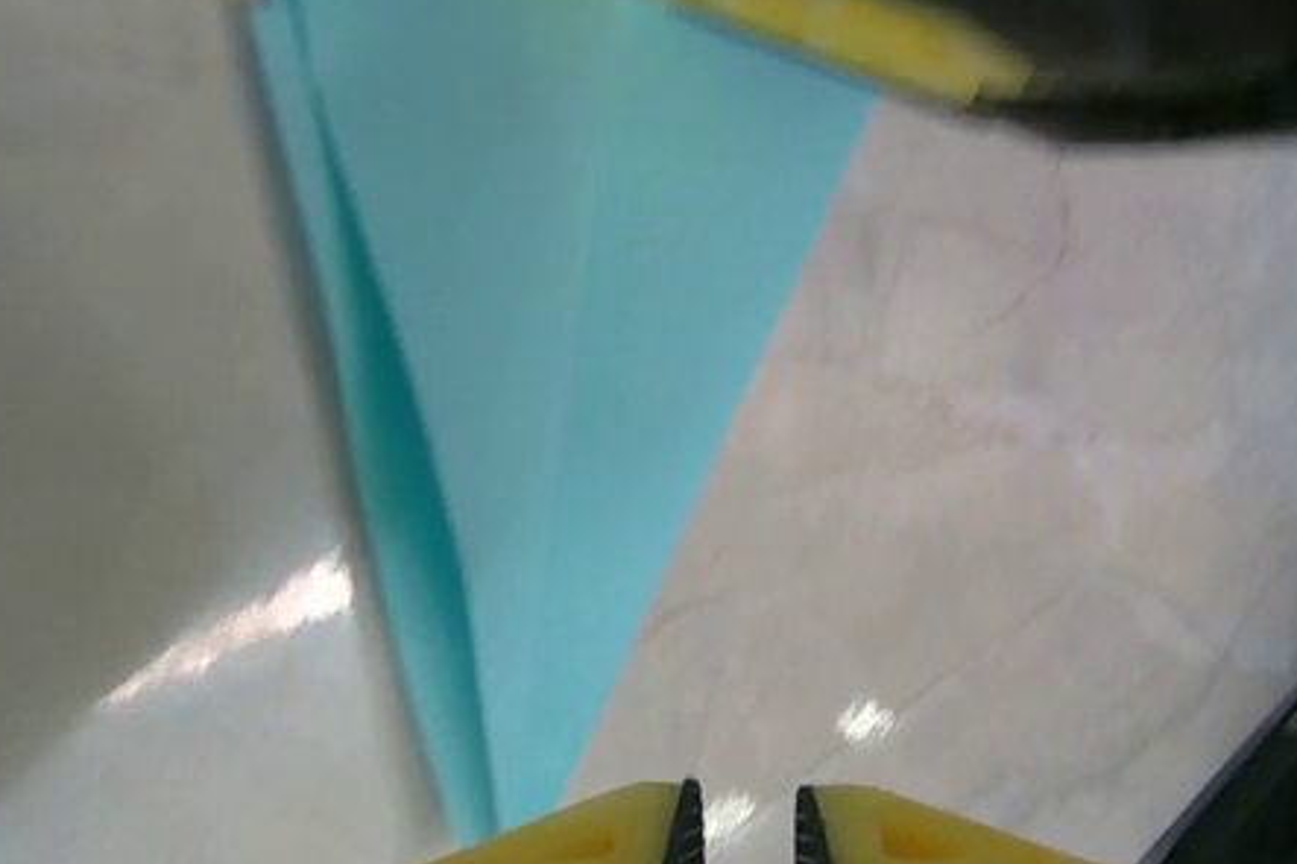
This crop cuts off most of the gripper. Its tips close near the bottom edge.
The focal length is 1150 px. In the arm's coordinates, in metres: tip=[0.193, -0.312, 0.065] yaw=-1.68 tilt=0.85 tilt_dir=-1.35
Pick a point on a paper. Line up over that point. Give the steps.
Paper: at (566, 259)
Where the gripper would land: (411, 667)
Gap right in the picture ≈ 0.022 m
Gap up in the picture ≈ 0.044 m
Picture right, in the arm's axes = (cos(yaw), sin(yaw)) = (cos(-1.68), sin(-1.68)) = (-0.109, -0.994)
Picture up, in the arm's axes = (-sin(yaw), cos(yaw)) = (0.994, -0.109)
Move = gap right × picture right + gap up × picture up = 0.022 × (-0.109, -0.994) + 0.044 × (0.994, -0.109) = (0.041, -0.027) m
New position = tip + move = (0.193, -0.312) + (0.041, -0.027) = (0.234, -0.339) m
Distance to move = √(0.041² + (-0.027)²) = 0.049 m
Lined up to begin with (within 0.02 m)? 0.049 ≥ 0.02, so no
